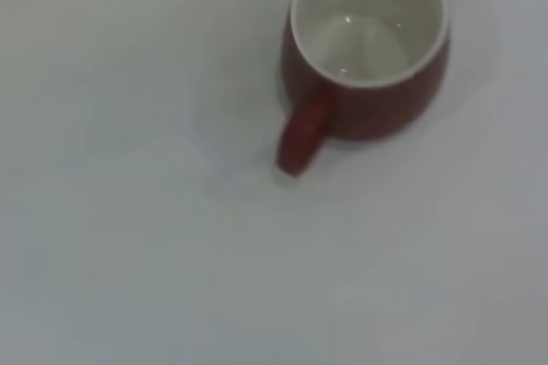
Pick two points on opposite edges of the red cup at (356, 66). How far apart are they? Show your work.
Real size: about 8.6 cm
Edge pixels: (281, 63), (444, 70)
Size in pixels = sqrt((444 - 281)^2 + (70 - 63)^2) = 163 px
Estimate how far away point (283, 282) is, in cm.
48.3
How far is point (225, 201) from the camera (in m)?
0.496
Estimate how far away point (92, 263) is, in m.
0.506
